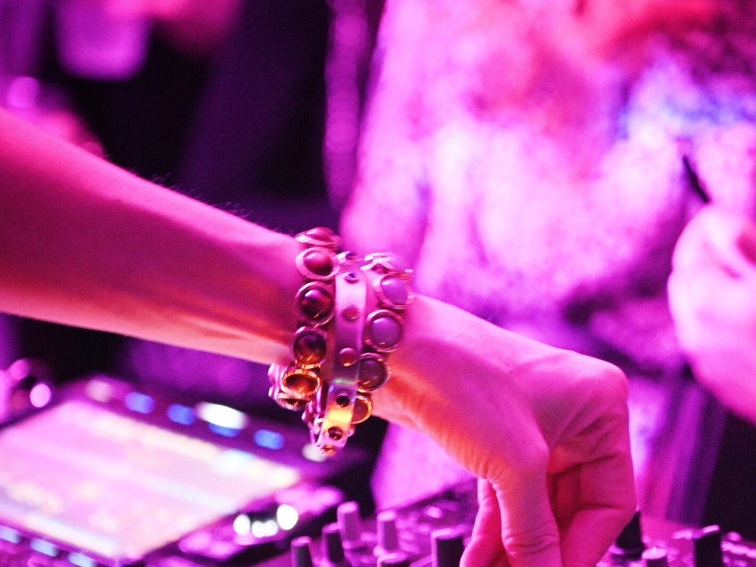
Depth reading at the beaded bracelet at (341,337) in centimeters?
62.1
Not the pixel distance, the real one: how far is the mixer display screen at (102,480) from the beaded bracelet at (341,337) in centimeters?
27.0
